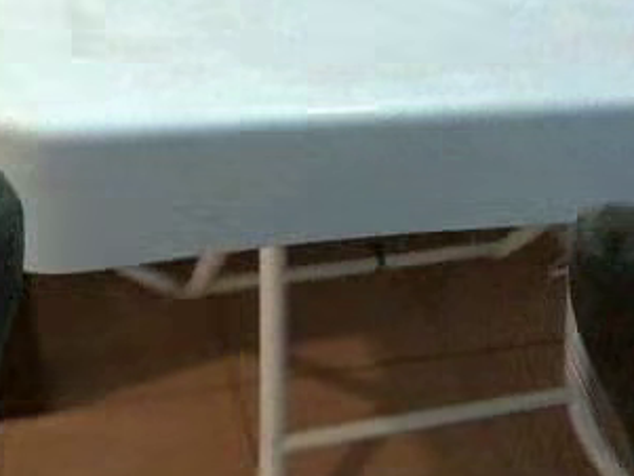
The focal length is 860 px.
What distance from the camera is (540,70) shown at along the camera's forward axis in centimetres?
24.4

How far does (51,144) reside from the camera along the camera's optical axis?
192mm

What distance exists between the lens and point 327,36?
24.4 centimetres

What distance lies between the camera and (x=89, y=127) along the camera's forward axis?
0.196m

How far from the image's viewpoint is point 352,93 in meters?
0.222

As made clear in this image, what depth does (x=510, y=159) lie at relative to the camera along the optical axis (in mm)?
231

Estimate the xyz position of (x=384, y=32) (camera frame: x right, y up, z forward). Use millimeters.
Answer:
(20, 60, 250)

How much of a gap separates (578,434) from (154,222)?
918mm

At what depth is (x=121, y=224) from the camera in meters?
0.207

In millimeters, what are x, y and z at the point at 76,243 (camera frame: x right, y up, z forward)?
(-59, -1, 207)

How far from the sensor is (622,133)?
0.238 m

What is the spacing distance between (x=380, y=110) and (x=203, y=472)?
808mm

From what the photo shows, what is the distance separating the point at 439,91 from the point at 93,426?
2.767 ft

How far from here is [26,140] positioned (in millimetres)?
191

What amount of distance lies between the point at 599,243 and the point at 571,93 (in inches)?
5.77

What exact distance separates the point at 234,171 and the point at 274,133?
0.044ft

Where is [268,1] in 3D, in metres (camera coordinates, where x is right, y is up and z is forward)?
(-0.015, 0.073, 0.257)

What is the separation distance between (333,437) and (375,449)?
18.4 cm
